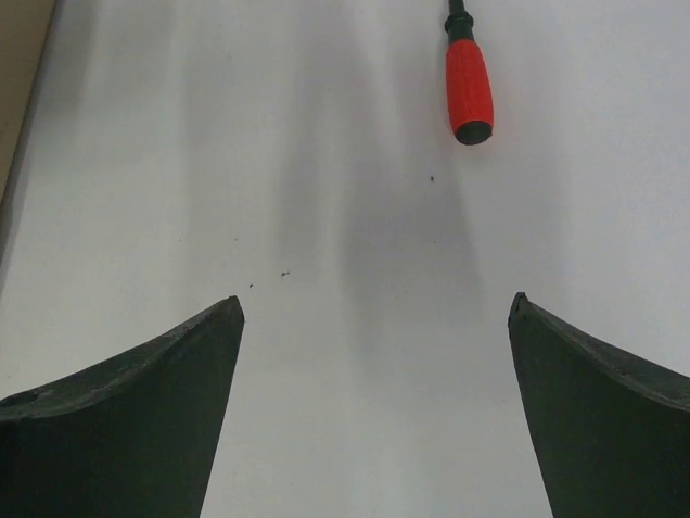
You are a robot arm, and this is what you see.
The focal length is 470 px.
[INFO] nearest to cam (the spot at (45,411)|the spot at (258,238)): The spot at (45,411).
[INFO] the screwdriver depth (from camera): 233 mm.
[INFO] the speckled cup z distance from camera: No speckled cup in this image.
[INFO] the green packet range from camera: Not visible.
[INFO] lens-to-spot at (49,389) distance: 87 mm.
